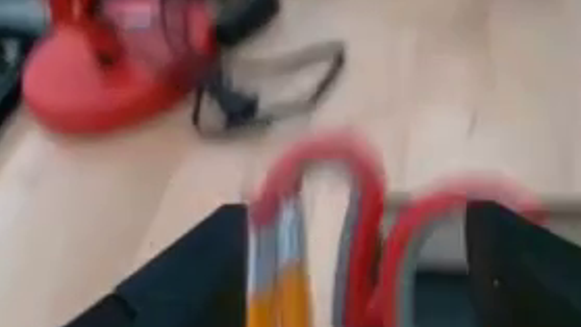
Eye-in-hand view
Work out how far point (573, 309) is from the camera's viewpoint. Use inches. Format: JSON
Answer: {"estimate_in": 3}
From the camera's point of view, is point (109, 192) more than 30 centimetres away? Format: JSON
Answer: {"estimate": true}
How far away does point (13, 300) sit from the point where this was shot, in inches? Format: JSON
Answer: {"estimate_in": 14}
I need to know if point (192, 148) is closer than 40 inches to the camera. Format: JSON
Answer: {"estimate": true}
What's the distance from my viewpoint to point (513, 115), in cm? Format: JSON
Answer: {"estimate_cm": 37}
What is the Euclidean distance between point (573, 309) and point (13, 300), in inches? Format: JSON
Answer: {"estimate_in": 14}
